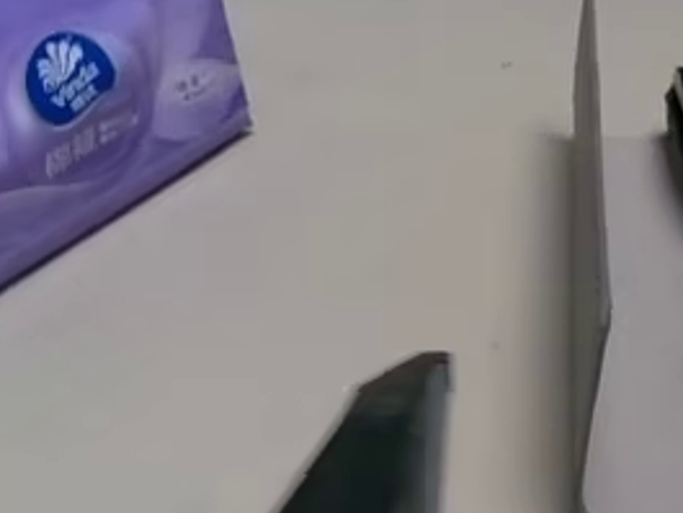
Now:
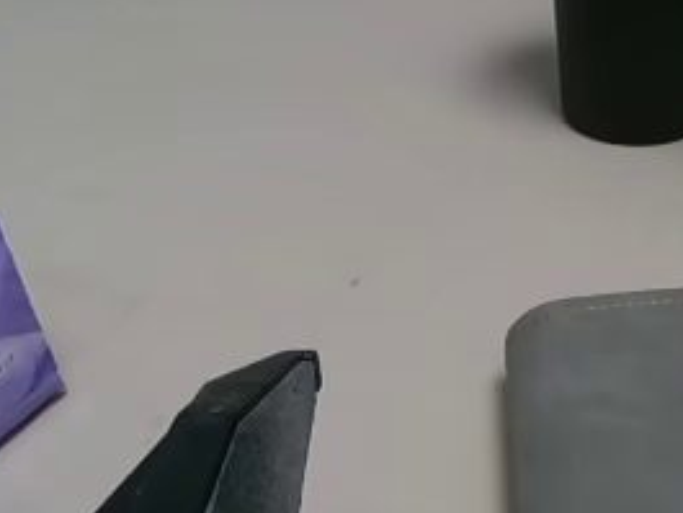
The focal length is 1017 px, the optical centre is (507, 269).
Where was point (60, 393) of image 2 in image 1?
[247, 131]
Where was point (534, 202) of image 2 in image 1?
[675, 11]
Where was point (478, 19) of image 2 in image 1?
out of view
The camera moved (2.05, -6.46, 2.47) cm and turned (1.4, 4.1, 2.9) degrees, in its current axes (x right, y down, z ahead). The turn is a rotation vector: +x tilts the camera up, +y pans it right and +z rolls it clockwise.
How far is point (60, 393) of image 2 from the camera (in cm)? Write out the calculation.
In image 1: (247, 131)
Lens distortion: small
With the camera's turn undone = (247, 131) rotated by (-1.4, -4.1, -2.9) degrees = (163, 169)
Disparity in y = 169 - 393 = -224 px
Pixels from centre = 169 - 269 = -100 px
Depth = (focal length * move down - pixels from centre * move ahead) / disparity = (1017 * (-6.46) - (-100) * 2.47) / (-224) = (-6569.82 - (-247)) / (-224) = -6322.82 / (-224) = 28.2 cm
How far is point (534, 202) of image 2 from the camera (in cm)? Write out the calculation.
In image 1: (675, 11)
Lens distortion: small
With the camera's turn undone = (675, 11) rotated by (-1.4, -4.1, -2.9) degrees = (588, 33)
Disparity in y = 33 - 202 = -169 px
Pixels from centre = 33 - 269 = -236 px
Depth = (focal length * move down - pixels from centre * move ahead) / disparity = (1017 * (-6.46) - (-236) * 2.47) / (-169) = (-6569.82 - (-582.92)) / (-169) = -5986.9 / (-169) = 35.4 cm
